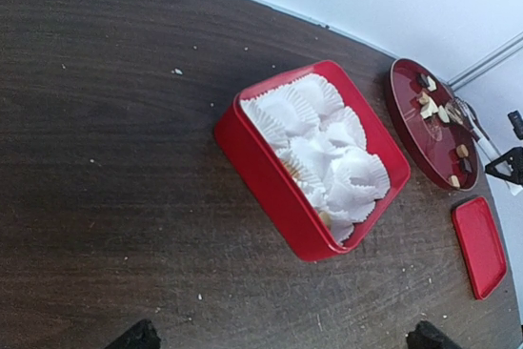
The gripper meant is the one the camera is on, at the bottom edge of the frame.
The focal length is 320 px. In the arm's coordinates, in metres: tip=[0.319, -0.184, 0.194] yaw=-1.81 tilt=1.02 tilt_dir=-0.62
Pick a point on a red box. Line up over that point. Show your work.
Red box: pixel (302, 215)
Going straight down, the gripper lands at: (168, 330)
Gap right in the image ≈ 0.100 m
Gap up in the image ≈ 0.109 m
Image right, in the arm's axes = (cos(yaw), sin(yaw)) = (cos(-1.81), sin(-1.81)) = (-0.237, -0.972)
Image up, in the arm's axes = (-sin(yaw), cos(yaw)) = (0.972, -0.237)
Move = gap right × image right + gap up × image up = 0.100 × (-0.237, -0.972) + 0.109 × (0.972, -0.237) = (0.082, -0.123) m
New position = tip + move = (0.319, -0.184) + (0.082, -0.123) = (0.401, -0.307) m
Length of the move = √(0.082² + (-0.123)²) = 0.148 m
Lined up before moving (within 0.02 m)? 0.148 ≥ 0.02, so no
